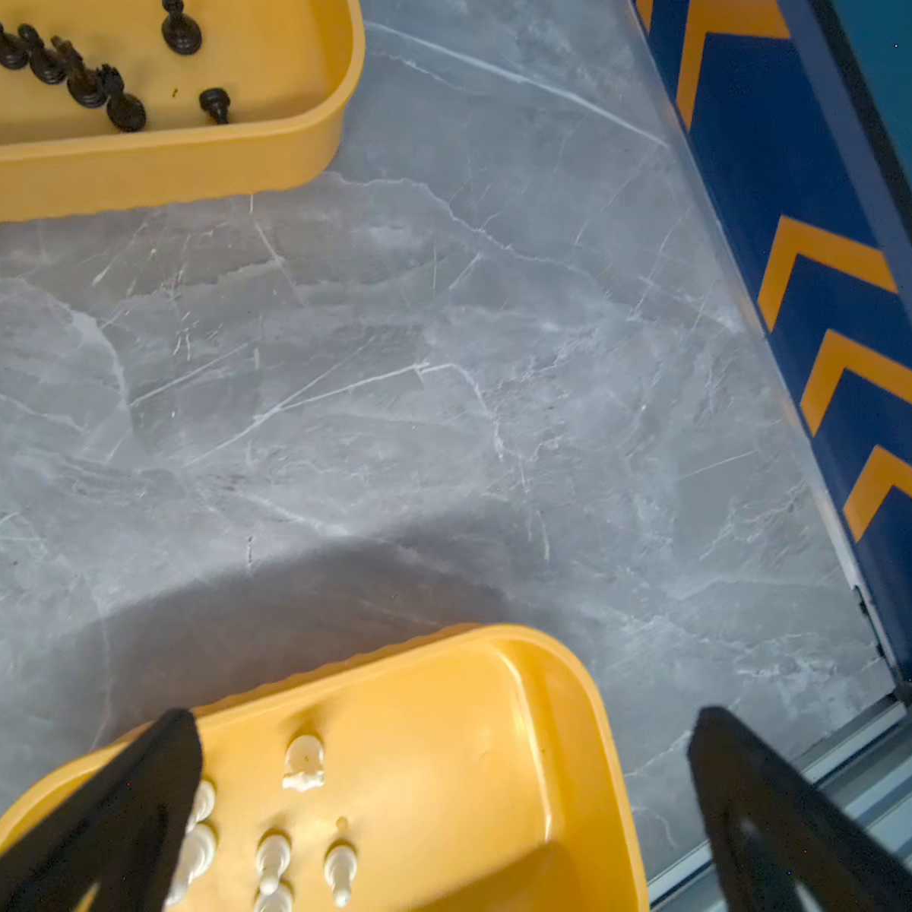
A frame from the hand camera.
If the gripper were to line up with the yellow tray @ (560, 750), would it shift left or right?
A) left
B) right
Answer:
B
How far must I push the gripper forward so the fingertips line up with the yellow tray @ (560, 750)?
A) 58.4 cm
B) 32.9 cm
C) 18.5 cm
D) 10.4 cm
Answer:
D
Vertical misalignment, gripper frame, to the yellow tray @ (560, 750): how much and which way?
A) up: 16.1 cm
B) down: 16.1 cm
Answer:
B
